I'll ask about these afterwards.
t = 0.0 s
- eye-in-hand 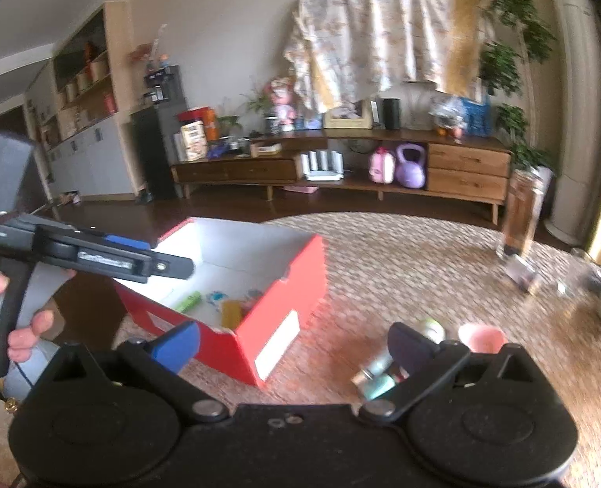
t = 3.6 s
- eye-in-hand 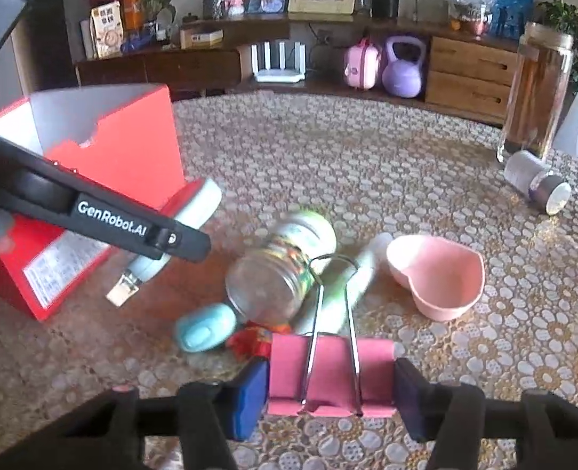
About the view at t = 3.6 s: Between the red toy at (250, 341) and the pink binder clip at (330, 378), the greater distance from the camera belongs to the red toy.
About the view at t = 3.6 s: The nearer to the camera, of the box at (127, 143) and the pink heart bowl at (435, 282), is the pink heart bowl.
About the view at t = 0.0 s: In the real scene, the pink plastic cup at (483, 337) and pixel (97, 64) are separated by 3.69 meters, point to point.
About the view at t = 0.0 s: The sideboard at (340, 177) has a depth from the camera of 1.93 meters.
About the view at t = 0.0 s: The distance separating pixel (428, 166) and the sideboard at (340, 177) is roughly 0.61 meters.
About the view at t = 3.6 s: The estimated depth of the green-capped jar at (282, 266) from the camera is 0.22 meters.
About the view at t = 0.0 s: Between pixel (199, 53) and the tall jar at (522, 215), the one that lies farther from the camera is pixel (199, 53).
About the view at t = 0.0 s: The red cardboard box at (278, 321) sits 0.35 meters from the camera.
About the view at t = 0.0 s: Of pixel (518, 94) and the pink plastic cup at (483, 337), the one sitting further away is pixel (518, 94).
